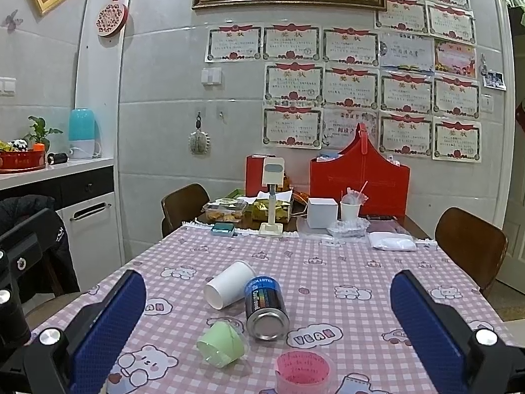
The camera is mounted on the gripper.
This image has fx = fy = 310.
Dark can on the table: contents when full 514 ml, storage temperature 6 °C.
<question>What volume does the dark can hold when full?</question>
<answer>The dark can holds 514 ml when full.</answer>
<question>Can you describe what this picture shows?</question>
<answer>A table with a checked, cartoon-patterned cloth holds several cups and a can between two dark gripper fingers, with chairs, a red box-like object and rows of certificates on the tiled wall behind.</answer>
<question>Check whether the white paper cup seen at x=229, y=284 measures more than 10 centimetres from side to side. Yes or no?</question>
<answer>no</answer>
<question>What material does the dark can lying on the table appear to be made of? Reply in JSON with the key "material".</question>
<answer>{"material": "metal"}</answer>
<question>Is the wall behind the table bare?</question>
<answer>No, certificates hang on it.</answer>
